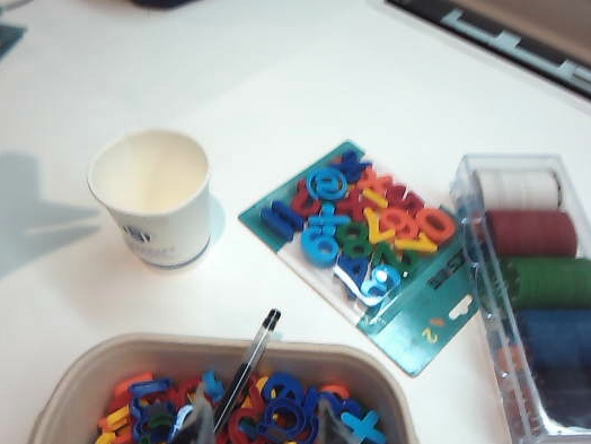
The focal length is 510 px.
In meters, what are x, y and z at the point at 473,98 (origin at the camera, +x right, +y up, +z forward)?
(0.173, 0.120, 0.496)

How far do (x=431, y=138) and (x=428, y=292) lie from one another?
6.37 inches

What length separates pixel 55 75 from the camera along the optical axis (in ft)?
1.673

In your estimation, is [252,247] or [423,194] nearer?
[252,247]

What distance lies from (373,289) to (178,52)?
1.100 feet

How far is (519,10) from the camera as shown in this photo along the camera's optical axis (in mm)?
582

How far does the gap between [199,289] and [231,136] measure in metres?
0.157

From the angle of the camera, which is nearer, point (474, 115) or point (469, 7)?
point (474, 115)

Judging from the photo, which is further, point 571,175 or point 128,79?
point 128,79

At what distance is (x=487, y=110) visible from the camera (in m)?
0.487

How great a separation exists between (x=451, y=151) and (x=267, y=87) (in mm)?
187

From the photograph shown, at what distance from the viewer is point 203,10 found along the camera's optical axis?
584 mm

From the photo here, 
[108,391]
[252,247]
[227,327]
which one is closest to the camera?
[108,391]

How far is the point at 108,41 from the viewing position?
54.6 cm

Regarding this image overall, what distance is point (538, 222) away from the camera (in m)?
0.354

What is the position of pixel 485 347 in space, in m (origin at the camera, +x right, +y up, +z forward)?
(0.127, -0.084, 0.341)

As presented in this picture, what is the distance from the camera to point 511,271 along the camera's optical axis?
33.7 cm

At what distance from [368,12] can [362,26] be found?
30mm

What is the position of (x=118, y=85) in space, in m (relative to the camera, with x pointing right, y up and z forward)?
(-0.170, 0.132, 0.501)

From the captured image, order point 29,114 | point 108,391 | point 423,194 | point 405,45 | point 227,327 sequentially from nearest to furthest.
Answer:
point 108,391 → point 227,327 → point 423,194 → point 29,114 → point 405,45

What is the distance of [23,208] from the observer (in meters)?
0.409

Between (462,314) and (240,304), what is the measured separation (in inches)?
6.08

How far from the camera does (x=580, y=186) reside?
42.7 cm
